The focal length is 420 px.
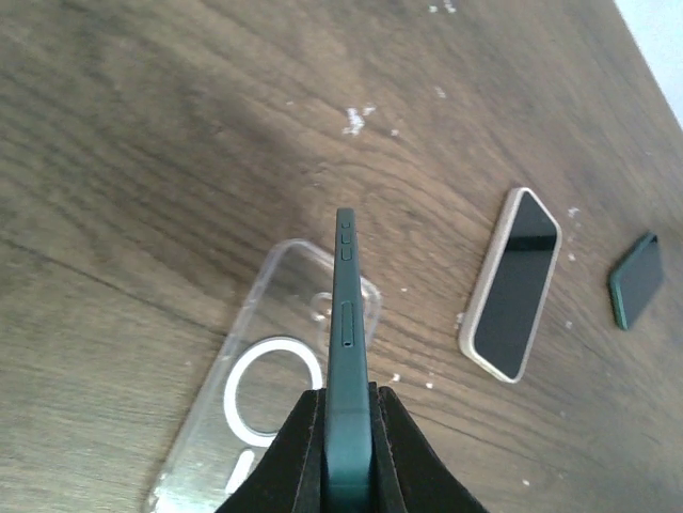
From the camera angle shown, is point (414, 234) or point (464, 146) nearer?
point (414, 234)

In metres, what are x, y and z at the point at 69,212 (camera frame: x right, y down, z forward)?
(-0.112, -0.019, 0.168)

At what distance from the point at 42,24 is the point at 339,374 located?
185 millimetres

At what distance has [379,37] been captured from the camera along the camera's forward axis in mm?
270

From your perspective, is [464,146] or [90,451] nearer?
[90,451]

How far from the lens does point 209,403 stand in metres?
0.200

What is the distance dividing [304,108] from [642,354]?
20.62 inches

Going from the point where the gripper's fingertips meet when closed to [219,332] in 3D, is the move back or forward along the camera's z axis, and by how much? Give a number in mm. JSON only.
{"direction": "forward", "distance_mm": 108}

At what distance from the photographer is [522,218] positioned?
34.0cm

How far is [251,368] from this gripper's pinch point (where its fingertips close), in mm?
129

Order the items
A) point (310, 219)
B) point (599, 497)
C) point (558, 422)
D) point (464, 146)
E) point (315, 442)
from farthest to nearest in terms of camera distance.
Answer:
point (599, 497)
point (558, 422)
point (464, 146)
point (310, 219)
point (315, 442)

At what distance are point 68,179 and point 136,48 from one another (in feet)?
0.216

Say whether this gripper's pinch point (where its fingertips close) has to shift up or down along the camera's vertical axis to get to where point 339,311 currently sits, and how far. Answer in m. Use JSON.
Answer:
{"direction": "up", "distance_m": 0.022}

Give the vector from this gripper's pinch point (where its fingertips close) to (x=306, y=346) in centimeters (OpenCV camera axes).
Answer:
(-2.2, 1.3, 13.6)

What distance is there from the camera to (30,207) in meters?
0.160

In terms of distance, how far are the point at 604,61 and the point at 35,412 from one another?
0.592 meters

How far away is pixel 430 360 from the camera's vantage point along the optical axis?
0.952 ft

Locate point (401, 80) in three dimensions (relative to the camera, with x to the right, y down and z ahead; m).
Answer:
(0.038, -0.121, 0.281)

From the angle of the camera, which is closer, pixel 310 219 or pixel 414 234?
pixel 310 219

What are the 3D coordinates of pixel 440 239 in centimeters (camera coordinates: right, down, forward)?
(6.7, -1.4, 29.9)

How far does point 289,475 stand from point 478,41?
1.188 feet

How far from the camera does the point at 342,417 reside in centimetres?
7.5

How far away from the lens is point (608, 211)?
0.467 m

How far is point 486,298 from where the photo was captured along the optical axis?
0.309 m

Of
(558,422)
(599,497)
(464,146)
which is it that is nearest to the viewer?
(464,146)

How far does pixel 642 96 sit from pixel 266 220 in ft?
1.858

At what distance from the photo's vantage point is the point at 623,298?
460mm
